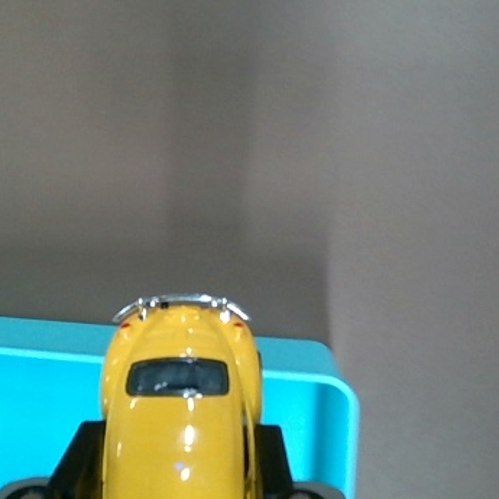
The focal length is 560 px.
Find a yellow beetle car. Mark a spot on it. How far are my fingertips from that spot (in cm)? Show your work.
Where the fingertips would meet: pixel (183, 456), depth ≈ 16.4 cm
Yellow beetle car: pixel (182, 369), depth ≈ 13.7 cm
Forward = object depth − fingertip depth = 13.7 − 16.4 = -2.7 cm
Right of the fingertips ≈ 0.2 cm
Down from the fingertips ≈ -3.1 cm
Total distance = √(forward² + right² + down²) = √((-2.7)² + 0.2² + (-3.1)²) = 4.1 cm
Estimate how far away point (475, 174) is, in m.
0.331
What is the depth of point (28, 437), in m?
0.399
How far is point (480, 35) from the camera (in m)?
0.323
